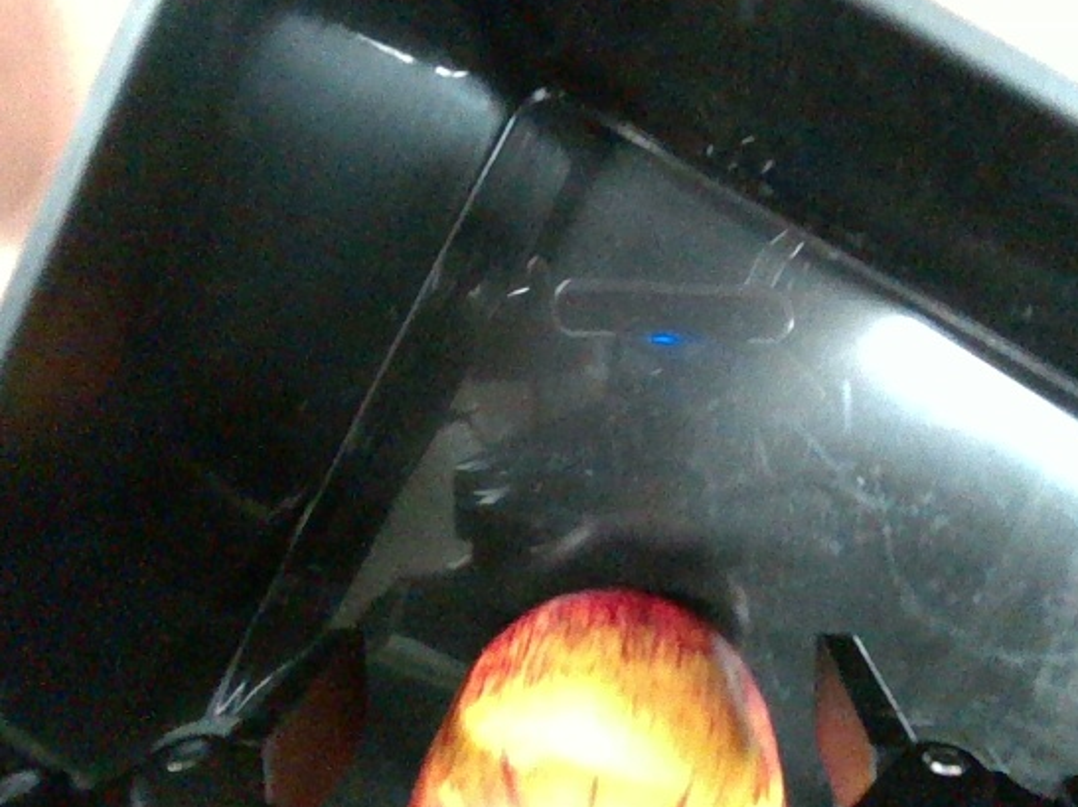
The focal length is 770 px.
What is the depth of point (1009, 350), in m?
0.166
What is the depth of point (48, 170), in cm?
18.1
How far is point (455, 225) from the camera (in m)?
0.173
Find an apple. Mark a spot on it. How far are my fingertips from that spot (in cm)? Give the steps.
Where the fingertips would meet: pixel (590, 676), depth ≈ 16.4 cm
Apple: pixel (595, 736), depth ≈ 11.4 cm
Ahead = object depth - fingertip depth = 11.4 - 16.4 = -5.0 cm
Right of the fingertips ≈ 0.4 cm
Down from the fingertips ≈ -1.0 cm
Straight-line distance = √(ahead² + right² + down²) = √((-5.0)² + 0.4² + (-1.0)²) = 5.1 cm
